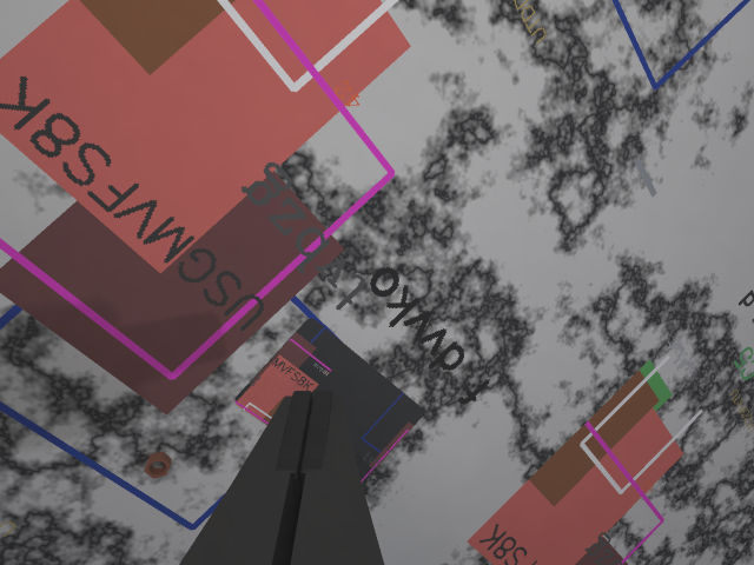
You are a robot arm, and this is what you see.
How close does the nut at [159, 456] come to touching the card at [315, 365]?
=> 1.5 inches
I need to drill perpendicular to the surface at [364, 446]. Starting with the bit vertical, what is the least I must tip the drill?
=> 0 deg
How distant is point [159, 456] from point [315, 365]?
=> 3.1 inches
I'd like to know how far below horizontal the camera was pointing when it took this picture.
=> 67 deg
